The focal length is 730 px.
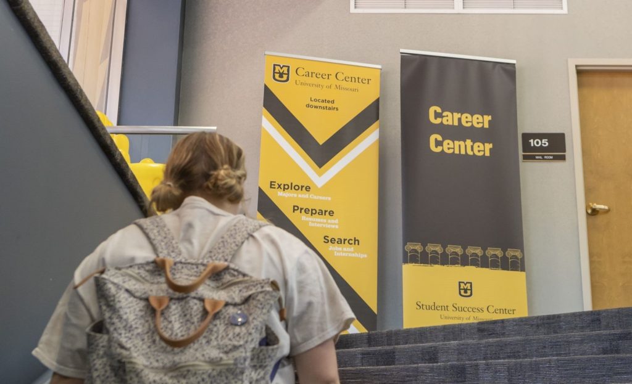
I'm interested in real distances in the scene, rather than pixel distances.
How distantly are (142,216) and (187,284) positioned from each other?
1.95 meters

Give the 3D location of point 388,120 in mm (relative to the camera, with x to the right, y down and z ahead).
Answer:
(559, -551, 5621)

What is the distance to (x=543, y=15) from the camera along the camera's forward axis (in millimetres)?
5734

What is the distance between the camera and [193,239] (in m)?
1.31

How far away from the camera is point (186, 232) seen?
1.32m

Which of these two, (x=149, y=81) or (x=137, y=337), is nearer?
(x=137, y=337)

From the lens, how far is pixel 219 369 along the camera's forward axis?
112 cm

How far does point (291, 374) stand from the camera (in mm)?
1335

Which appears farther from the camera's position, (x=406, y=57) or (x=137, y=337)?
(x=406, y=57)

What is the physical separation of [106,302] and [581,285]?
4.69 metres

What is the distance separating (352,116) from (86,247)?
3.17m

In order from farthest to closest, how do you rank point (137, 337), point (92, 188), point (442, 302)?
point (442, 302) → point (92, 188) → point (137, 337)

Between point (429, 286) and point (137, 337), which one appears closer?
point (137, 337)

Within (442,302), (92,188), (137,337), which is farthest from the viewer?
(442,302)

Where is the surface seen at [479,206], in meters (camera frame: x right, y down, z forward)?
(1.15, 0.10, 5.12)

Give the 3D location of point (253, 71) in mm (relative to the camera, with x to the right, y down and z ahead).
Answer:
(-489, -950, 5758)

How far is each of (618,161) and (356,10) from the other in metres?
2.34

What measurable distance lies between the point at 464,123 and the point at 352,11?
1.33 metres

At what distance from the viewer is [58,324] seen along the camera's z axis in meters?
1.32

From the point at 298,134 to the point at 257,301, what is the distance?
4.06 meters

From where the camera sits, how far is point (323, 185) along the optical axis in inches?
200

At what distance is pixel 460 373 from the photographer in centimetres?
213

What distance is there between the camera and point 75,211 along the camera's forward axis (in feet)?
7.53
